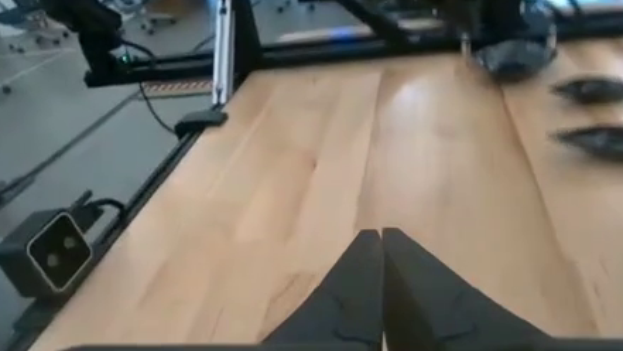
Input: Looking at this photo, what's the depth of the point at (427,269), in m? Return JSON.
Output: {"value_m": 0.081}
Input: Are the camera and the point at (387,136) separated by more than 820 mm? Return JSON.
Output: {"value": false}
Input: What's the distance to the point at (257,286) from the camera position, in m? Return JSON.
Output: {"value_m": 0.308}
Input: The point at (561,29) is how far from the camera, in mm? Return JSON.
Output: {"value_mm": 572}
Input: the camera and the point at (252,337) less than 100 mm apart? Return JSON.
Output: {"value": false}
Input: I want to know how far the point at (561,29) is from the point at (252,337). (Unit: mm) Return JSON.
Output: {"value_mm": 548}
